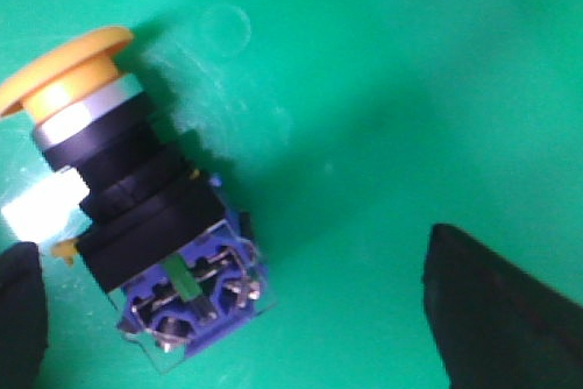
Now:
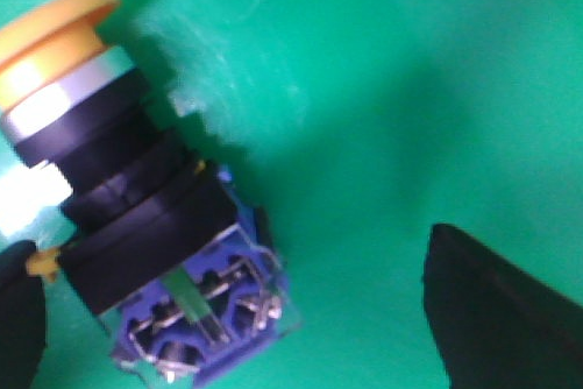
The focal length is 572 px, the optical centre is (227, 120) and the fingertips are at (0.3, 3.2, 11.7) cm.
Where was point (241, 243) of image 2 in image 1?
[227, 235]
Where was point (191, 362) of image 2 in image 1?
[184, 335]
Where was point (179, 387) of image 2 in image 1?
[174, 356]
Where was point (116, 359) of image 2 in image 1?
[122, 330]
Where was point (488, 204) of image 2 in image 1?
[463, 201]
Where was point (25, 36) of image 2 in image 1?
[58, 64]
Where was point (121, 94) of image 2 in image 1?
[132, 112]
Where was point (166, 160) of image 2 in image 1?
[168, 166]
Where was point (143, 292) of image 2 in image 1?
[146, 274]
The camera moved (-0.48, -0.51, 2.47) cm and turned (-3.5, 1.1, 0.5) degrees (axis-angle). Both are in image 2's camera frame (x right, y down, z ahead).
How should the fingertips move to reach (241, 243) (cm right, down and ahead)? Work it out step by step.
Match in image 1: (227, 235)
Lens distortion: small
Corrected for the turn = (227, 235) rotated by (3.5, -1.1, -0.5) degrees = (217, 199)
Parallax in y = 199 - 243 = -44 px
Pixels from centre = 199 - 120 = 79 px
Depth = (focal length * move down - pixels from centre * move ahead) / parallax = (572 * (-0.51) - 79 * 2.47) / (-44) = (-291.72 - 195.13) / (-44) = -486.85 / (-44) = 11.1 cm
Right of the camera = (x - centre x) * depth / focal length = (241 - 227) * 11.1 / 572 = 0.3 cm
Down from the camera = (y - centre y) * depth / focal length = (243 - 120) * 11.1 / 572 = 2.4 cm
From the fingertips = (right, down, depth) - fingertips = (0.3, 2.4, 11.1) - (0.3, 3.2, 11.7) = (0.0, -0.8, -0.6) cm
Between the fingers? yes
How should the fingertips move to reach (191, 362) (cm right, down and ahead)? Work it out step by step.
Match in image 1: (184, 335)
Lens distortion: small
Corrected for the turn = (184, 335) rotated by (3.5, -1.1, -0.5) degrees = (176, 297)
Parallax in y = 297 - 362 = -65 px
Pixels from centre = 297 - 120 = 177 px
Depth = (focal length * move down - pixels from centre * move ahead) / parallax = (572 * (-0.51) - 177 * 2.47) / (-65) = (-291.72 - 437.19) / (-65) = -728.91 / (-65) = 11.2 cm
Right of the camera = (x - centre x) * depth / focal length = (191 - 227) * 11.2 / 572 = -0.7 cm
Down from the camera = (y - centre y) * depth / focal length = (362 - 120) * 11.2 / 572 = 4.7 cm
From the fingertips = (right, down, depth) - fingertips = (-0.7, 4.7, 11.2) - (0.3, 3.2, 11.7) = (-1.0, 1.5, -0.5) cm
Between the fingers? maybe
